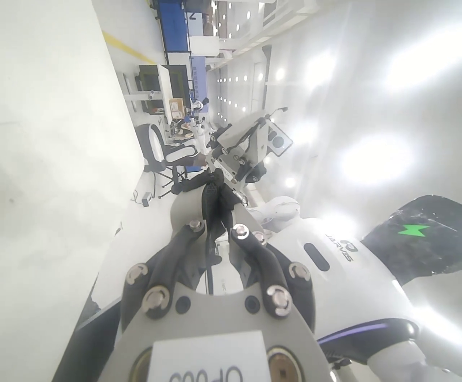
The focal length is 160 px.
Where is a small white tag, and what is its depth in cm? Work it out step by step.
Location: (236, 357)
Endpoints: (151, 356), (266, 356)
Span in the image = 266 - 151 = 115 px
True span ≈ 3.3 cm
Distance = focal length × true span / span in the image = 160 × 3.3 / 115 = 4.6 cm
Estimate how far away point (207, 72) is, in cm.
652.9
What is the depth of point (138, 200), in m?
2.286
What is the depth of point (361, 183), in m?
3.215
